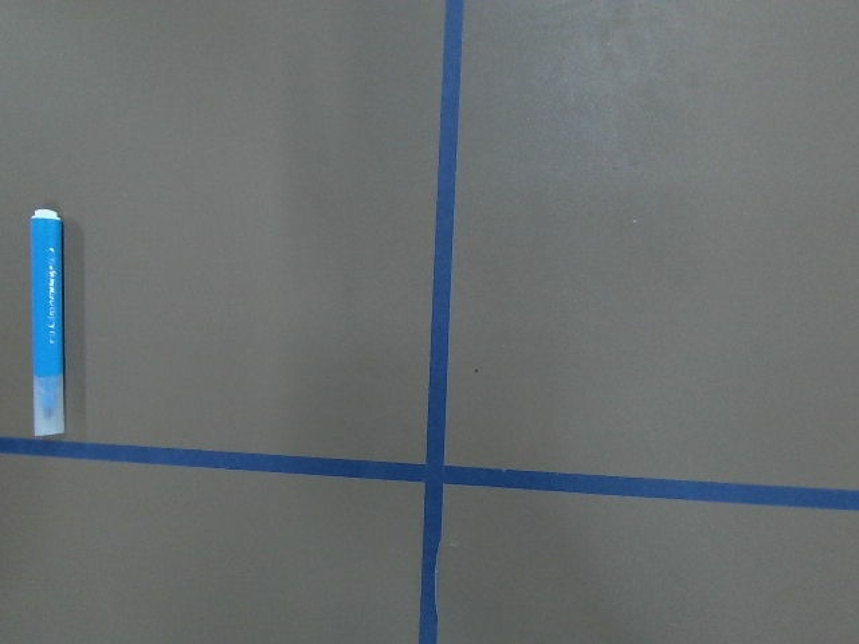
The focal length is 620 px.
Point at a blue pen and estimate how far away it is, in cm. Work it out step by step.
Pixel: (46, 224)
Endpoints: (46, 209), (48, 433)
Apparent size = √((48 − 46)² + (433 − 209)²) = 224 px
Real size ≈ 13.3 cm
Distance = focal length × real size / apparent size = 620 × 13.3 / 224 = 36.8 cm
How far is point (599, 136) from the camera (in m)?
0.330
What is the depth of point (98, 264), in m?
0.371
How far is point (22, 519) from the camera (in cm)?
37.6
